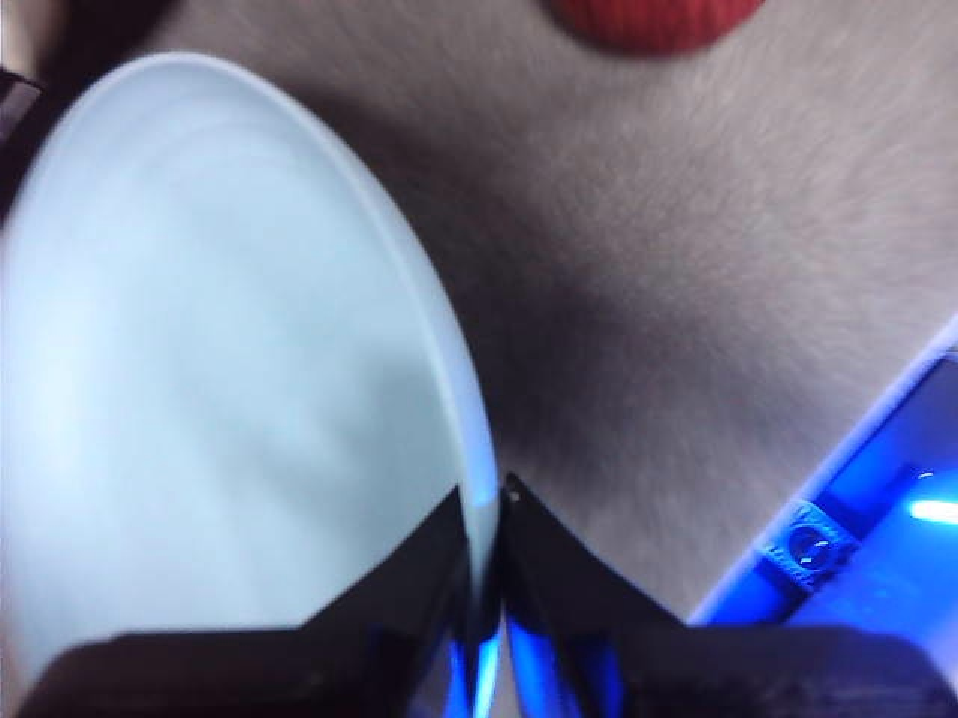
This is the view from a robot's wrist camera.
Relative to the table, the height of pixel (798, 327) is 0 millimeters.
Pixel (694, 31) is 15 millimeters above the table.
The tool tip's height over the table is 72 millimeters.
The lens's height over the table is 203 millimeters.
